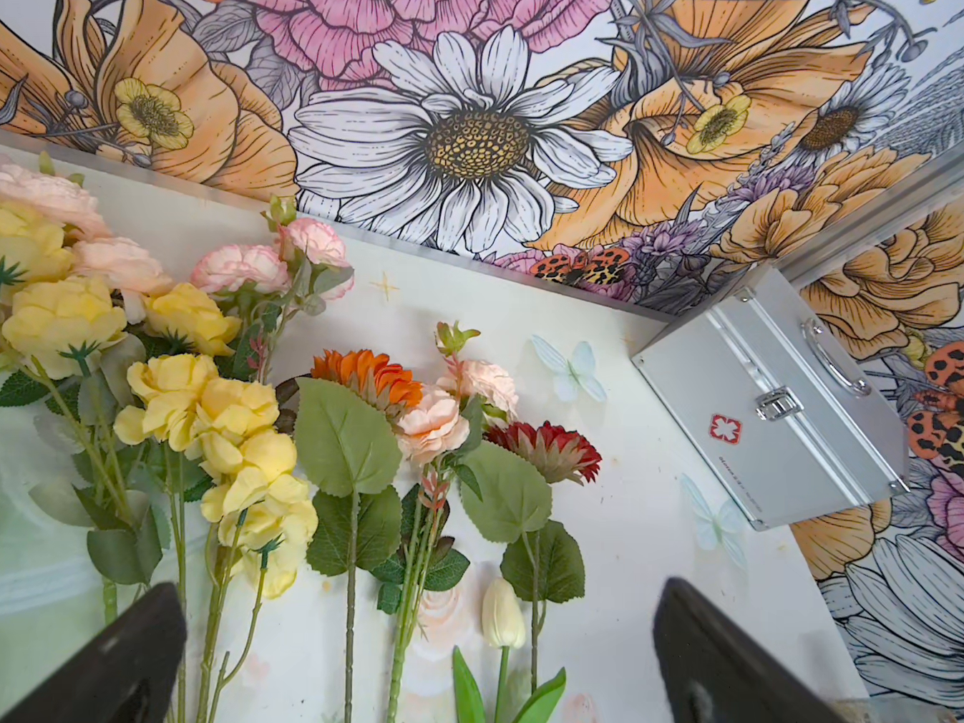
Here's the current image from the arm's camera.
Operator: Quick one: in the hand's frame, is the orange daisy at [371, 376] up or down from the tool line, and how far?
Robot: Move the gripper 9.0 centimetres down.
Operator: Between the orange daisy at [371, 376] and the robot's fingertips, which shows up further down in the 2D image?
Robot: The robot's fingertips are further down in the 2D image.
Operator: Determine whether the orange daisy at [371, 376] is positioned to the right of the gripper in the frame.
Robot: No.
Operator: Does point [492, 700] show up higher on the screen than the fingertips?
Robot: No.
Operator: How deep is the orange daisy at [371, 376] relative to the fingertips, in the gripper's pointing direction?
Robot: 23.4 centimetres from the fingertips.
